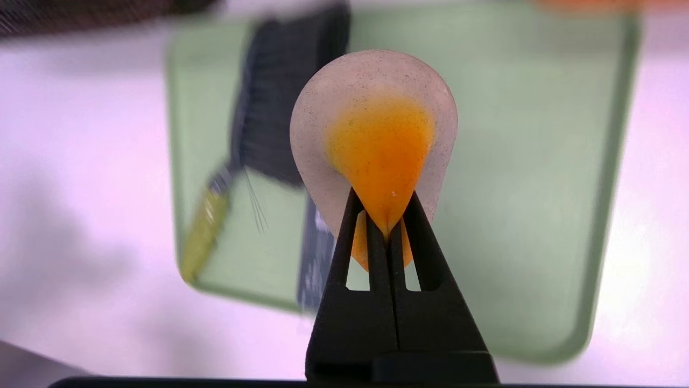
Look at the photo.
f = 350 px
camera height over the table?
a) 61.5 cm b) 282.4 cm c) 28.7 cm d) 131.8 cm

c) 28.7 cm

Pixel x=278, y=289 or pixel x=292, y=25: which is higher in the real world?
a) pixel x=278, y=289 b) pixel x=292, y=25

b) pixel x=292, y=25

